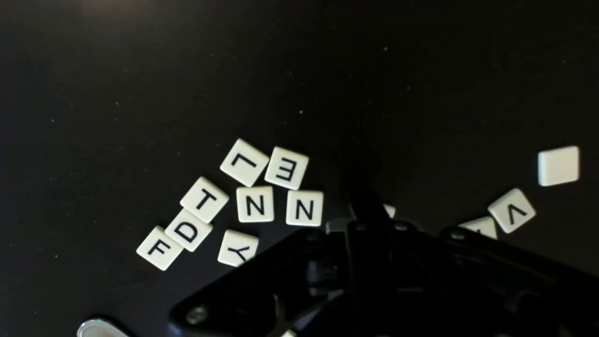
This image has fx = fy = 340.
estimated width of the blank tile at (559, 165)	2.1 cm
